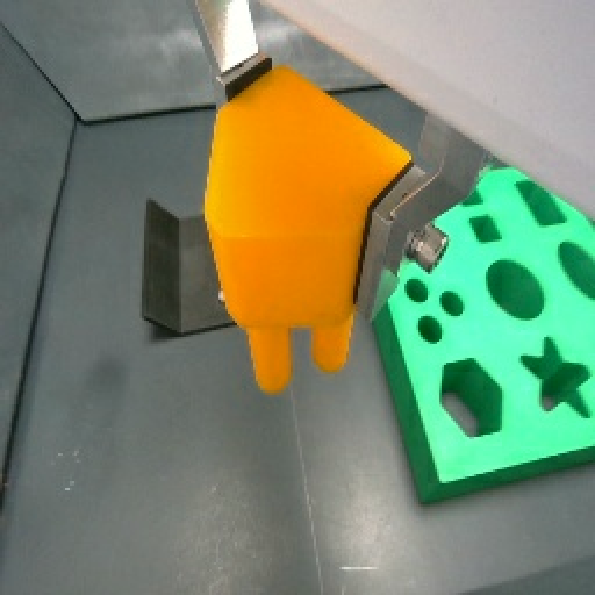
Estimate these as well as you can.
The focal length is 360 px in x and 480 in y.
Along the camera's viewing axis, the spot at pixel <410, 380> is 29.2 cm out.
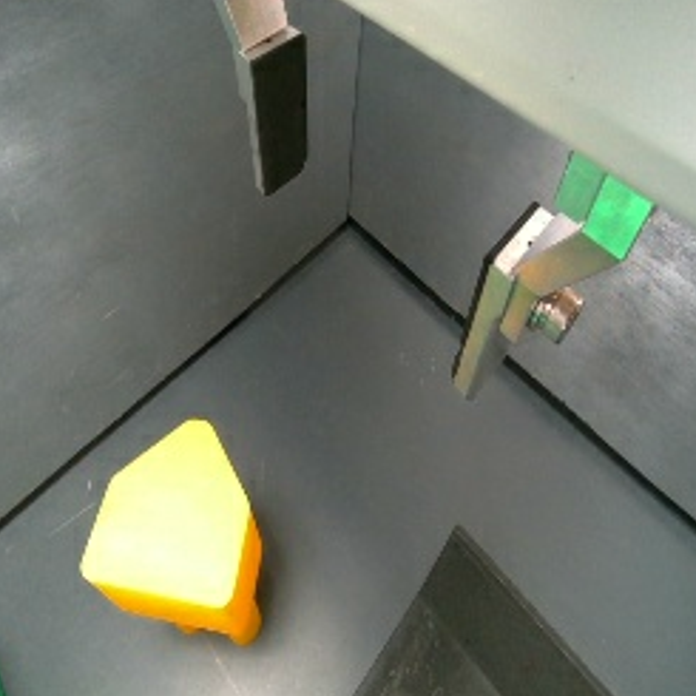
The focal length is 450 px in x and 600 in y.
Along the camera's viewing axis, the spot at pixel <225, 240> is 34.5 cm out.
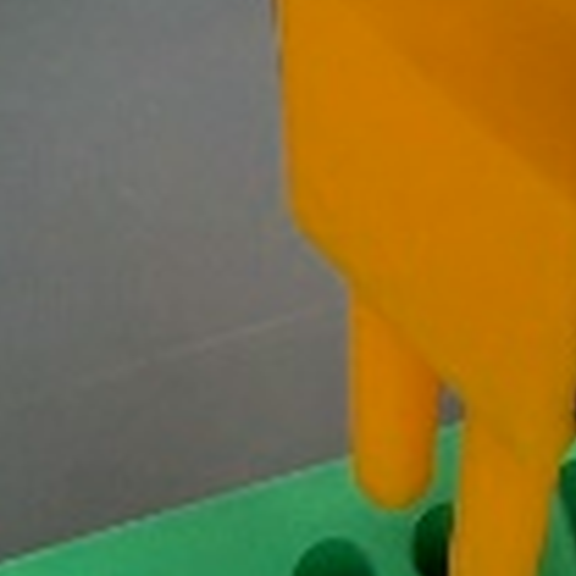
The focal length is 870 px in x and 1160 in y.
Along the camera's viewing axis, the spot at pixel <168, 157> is 39.8 cm out.
